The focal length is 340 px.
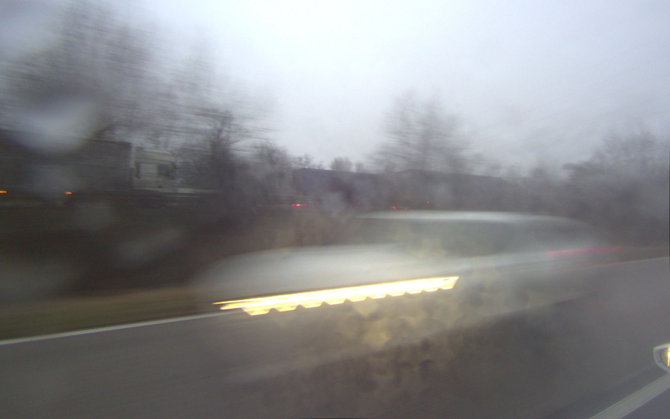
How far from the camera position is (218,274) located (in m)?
9.03

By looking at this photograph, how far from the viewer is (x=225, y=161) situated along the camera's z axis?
11.8m

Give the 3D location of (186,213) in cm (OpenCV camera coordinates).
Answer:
(-475, 4, 1080)

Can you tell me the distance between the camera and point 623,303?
579 centimetres

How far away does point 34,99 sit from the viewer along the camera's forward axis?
7.34 metres

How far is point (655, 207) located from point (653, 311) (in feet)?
86.1

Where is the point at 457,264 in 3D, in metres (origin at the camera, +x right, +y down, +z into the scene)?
(1.33, 0.56, 3.81)

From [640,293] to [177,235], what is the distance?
10.1 metres

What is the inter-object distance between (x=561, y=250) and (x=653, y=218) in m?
27.8

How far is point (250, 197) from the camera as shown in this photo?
1078 cm

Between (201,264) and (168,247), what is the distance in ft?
3.31

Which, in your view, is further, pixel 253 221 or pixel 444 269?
pixel 253 221

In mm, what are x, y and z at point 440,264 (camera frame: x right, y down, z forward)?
(1174, 575, 3931)

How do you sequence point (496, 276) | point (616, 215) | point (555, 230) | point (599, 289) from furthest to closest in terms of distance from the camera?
point (616, 215) → point (599, 289) → point (555, 230) → point (496, 276)

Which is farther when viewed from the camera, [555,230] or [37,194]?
[37,194]

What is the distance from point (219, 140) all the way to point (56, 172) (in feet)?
17.8

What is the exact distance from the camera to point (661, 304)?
5.75 meters

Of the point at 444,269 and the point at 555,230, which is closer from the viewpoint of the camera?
the point at 444,269

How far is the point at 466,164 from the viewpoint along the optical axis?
20.0m

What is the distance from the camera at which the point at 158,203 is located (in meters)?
8.80

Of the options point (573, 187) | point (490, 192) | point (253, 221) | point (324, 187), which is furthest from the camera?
point (573, 187)

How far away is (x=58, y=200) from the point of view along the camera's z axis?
767 cm

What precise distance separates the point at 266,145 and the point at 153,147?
494cm
